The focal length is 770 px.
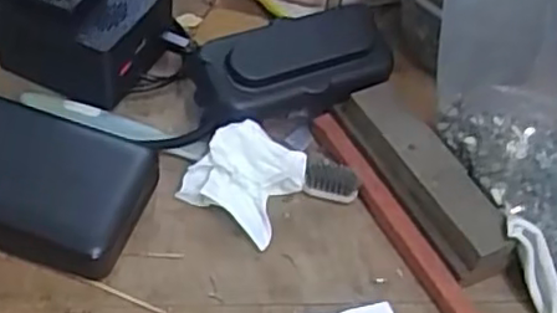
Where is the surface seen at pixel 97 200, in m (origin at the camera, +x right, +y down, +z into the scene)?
(-0.084, 0.020, 0.351)

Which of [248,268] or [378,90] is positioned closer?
[248,268]

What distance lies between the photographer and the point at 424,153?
39.3 cm

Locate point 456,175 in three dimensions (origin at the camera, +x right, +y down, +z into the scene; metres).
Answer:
(0.086, 0.010, 0.382)

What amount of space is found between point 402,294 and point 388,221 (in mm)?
38

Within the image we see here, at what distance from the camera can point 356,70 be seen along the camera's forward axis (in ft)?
1.37

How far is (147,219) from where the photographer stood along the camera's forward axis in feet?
1.25

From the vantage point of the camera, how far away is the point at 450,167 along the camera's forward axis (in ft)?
1.27

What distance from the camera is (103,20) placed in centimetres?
40.0

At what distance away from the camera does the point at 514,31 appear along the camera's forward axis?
0.38 meters

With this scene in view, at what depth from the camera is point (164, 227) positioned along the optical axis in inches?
14.94

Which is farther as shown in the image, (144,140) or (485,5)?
(144,140)

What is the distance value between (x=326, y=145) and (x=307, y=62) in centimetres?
4.6

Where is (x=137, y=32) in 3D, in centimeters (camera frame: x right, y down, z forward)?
(-7.5, -6.6, 41.0)

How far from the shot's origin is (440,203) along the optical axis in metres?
0.38

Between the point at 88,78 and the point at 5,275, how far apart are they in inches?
4.45

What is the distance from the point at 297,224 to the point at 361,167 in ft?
0.15

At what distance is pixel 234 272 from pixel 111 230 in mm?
62

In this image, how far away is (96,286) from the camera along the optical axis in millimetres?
348

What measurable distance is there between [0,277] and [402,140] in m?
0.21

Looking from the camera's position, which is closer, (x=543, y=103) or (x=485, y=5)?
(x=485, y=5)
